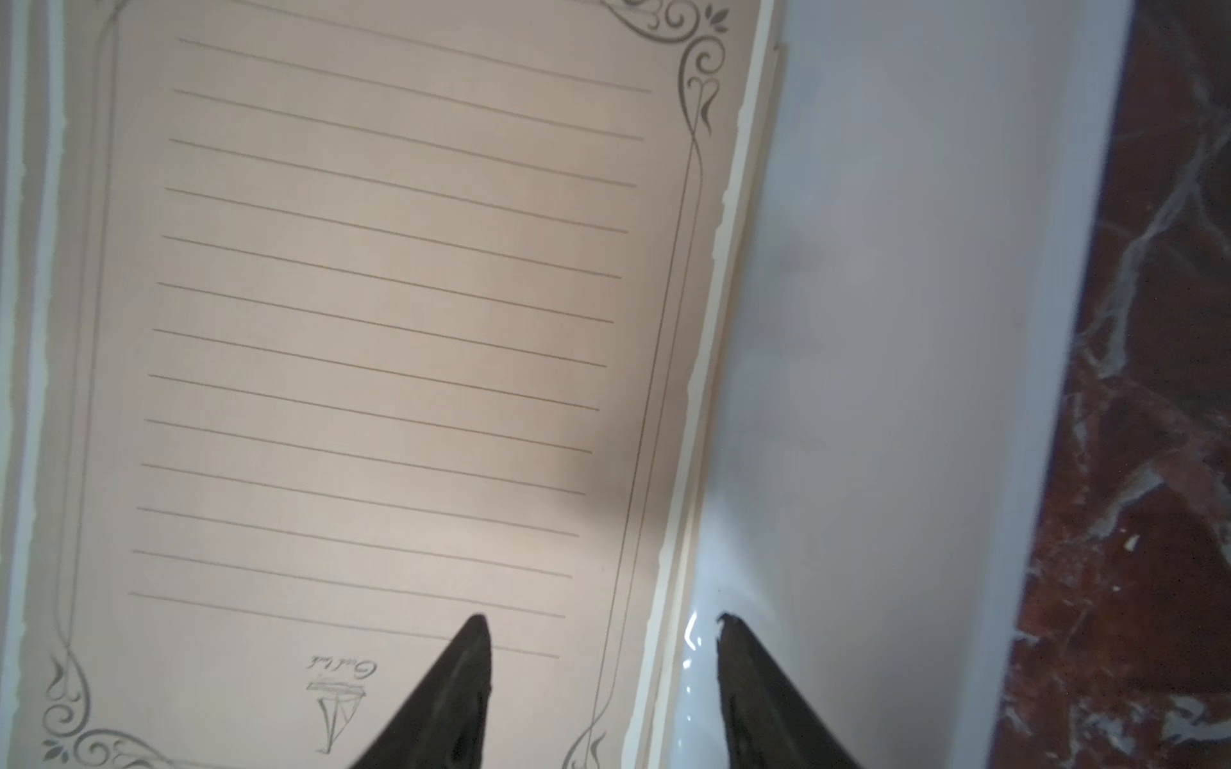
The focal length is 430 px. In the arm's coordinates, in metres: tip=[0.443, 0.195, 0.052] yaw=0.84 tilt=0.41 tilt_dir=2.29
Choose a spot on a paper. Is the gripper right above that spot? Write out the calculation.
Paper: at (391, 214)
Spot straight below the gripper: (598, 562)
Offset right in the image ≈ -0.057 m
Offset up in the image ≈ 0.093 m
Image right, in the arm's axes = (cos(yaw), sin(yaw)) = (cos(0.84), sin(0.84)) = (0.667, 0.745)
Image up, in the arm's axes = (-sin(yaw), cos(yaw)) = (-0.745, 0.667)
Move = offset right × image right + offset up × image up = -0.057 × (0.667, 0.745) + 0.093 × (-0.745, 0.667) = (-0.107, 0.020) m
Target = tip + move = (0.443, 0.195) + (-0.107, 0.020) = (0.336, 0.215) m
Distance to move = √((-0.107)² + 0.020²) = 0.109 m
Lined up (within 0.02 m)? 0.109 ≥ 0.02, so no
